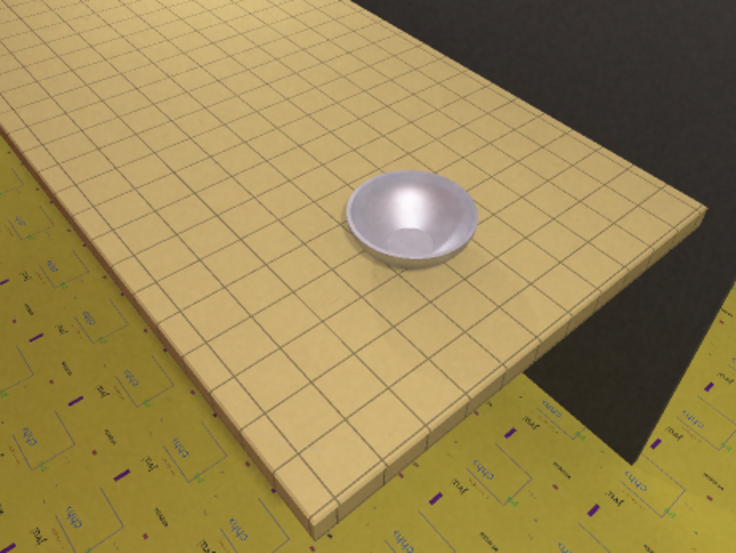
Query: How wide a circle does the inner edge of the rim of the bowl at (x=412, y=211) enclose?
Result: 11.2cm
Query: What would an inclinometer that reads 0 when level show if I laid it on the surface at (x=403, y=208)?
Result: 38°
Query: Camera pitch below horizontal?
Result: 47°
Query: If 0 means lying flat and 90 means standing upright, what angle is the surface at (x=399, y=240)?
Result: 0°
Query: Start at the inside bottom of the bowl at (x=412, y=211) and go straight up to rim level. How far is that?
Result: 4.1cm
